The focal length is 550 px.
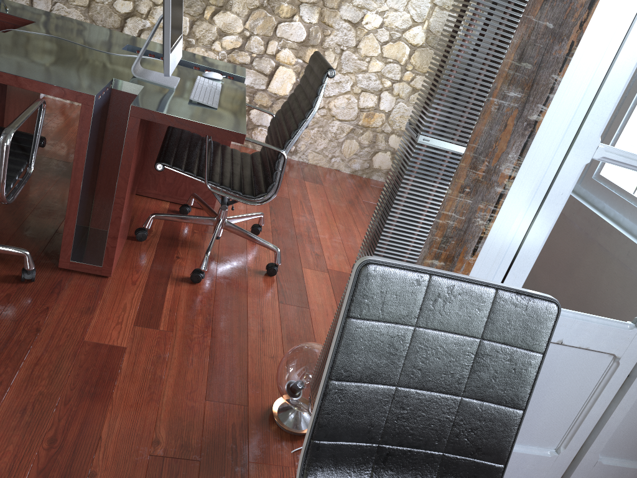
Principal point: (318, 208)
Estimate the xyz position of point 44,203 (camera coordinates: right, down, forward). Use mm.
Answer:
(-1301, -24, 2616)

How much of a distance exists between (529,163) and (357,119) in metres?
3.06

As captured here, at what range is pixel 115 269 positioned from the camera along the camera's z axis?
7.58ft

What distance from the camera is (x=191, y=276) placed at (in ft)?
7.82

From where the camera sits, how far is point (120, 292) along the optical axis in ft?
7.16

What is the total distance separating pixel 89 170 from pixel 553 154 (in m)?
1.68

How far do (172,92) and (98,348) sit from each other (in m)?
1.04

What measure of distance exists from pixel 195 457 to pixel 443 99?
1.22 meters

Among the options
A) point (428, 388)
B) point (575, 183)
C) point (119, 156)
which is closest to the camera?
point (428, 388)

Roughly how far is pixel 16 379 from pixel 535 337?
1.47m

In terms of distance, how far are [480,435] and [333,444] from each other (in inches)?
11.9

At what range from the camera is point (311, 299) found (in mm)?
2563

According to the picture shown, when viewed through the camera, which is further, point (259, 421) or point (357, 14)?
point (357, 14)

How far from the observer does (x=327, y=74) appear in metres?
2.23

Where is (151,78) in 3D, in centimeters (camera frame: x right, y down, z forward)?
(-71, -55, 234)

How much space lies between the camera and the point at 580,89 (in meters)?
1.22

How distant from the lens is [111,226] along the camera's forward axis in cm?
215

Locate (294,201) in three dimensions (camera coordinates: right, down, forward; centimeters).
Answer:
(-16, -4, 358)

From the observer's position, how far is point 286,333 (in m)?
2.27

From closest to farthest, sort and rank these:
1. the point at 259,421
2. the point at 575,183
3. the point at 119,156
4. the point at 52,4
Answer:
the point at 575,183, the point at 259,421, the point at 119,156, the point at 52,4

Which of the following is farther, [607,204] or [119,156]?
[119,156]

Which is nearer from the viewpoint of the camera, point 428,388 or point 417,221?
point 428,388

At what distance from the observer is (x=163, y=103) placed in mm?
2094
